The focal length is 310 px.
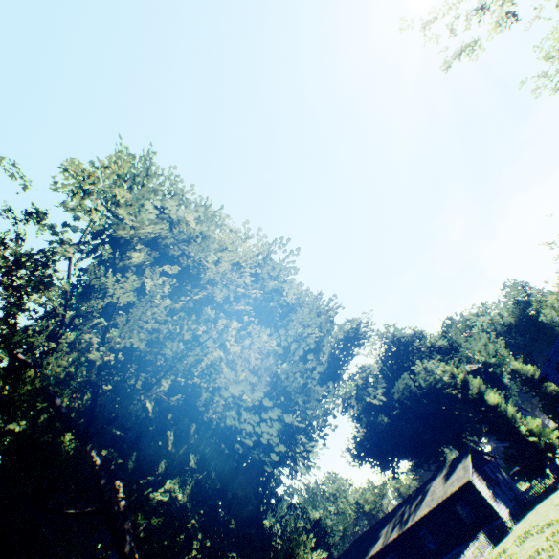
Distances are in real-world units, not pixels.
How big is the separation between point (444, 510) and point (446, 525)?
4.21 feet

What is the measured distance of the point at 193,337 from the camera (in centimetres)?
1961

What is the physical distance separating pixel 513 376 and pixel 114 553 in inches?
3120

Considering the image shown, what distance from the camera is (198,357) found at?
1021cm

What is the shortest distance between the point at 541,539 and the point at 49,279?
30354 millimetres

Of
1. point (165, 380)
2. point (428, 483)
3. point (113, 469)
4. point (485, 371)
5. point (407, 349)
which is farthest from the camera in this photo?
point (407, 349)

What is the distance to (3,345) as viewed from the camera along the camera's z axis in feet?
27.8

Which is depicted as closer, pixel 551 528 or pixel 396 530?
pixel 551 528

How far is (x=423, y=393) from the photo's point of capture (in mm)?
46645

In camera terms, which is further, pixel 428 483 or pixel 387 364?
pixel 387 364

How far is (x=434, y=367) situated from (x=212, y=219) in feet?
136

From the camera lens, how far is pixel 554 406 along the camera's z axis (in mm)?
60111

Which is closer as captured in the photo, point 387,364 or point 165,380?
point 165,380

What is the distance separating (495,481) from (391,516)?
12.6 m

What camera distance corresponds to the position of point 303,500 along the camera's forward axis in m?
61.4

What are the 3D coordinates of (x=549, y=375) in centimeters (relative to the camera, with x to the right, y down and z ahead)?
(3505, 1256, 3858)

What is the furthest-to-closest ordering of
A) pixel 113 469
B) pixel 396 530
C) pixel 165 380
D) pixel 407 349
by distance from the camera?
pixel 407 349 → pixel 396 530 → pixel 113 469 → pixel 165 380

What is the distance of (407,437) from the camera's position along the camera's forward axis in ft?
146

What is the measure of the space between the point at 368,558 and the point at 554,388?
55519 mm

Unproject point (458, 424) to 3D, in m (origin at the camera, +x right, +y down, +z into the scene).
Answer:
(25.47, 20.77, 42.49)

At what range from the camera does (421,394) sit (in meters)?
45.3

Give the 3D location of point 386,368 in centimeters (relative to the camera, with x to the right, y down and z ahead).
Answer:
(1778, 1500, 5005)

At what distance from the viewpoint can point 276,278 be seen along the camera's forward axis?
30.3 meters
